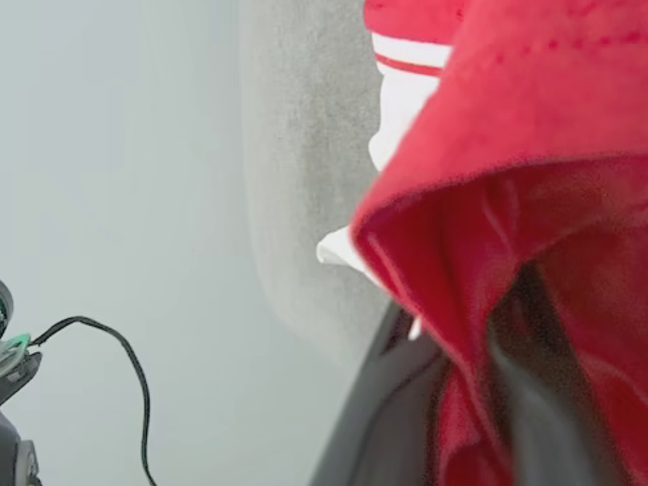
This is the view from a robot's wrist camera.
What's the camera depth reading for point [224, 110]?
About 82.0 cm

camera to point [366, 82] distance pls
About 30.0 cm

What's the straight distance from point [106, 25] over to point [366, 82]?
About 62.8 cm

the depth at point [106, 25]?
About 83.3 cm

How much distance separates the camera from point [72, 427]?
About 81.5 cm

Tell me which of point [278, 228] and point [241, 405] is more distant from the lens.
Point [241, 405]

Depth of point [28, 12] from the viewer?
About 81.2 cm

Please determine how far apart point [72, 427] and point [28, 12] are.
About 47.7 cm

